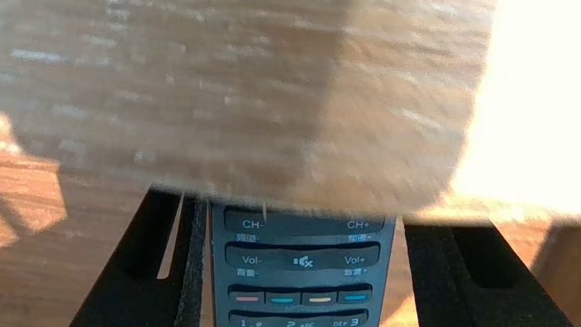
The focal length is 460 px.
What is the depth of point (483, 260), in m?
0.09
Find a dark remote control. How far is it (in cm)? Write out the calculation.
Position in the image: (325, 313)
Opposite edges: (215, 301), (380, 314)
Apparent size = √((380 − 215)² + (314 − 301)²) = 166 px
Physical size ≈ 4.7 cm
Distance from the camera = focal length × physical size ÷ apparent size = 460 × 4.7 ÷ 166 = 13.0 cm
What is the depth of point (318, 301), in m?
0.13
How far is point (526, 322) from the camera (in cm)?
7.7
